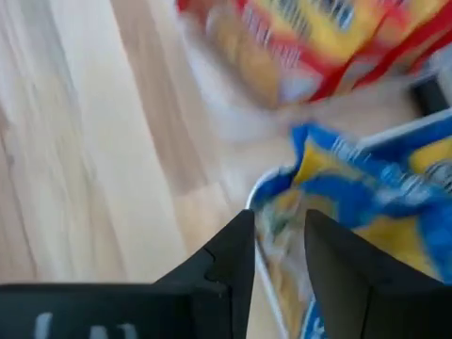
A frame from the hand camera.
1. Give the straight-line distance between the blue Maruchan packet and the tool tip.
0.096 m
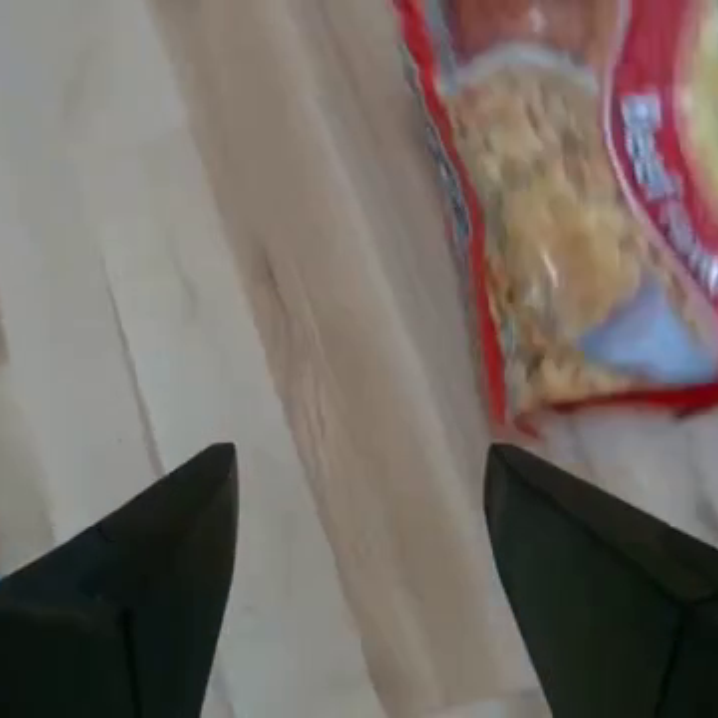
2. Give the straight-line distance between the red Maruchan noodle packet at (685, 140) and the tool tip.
0.120 m
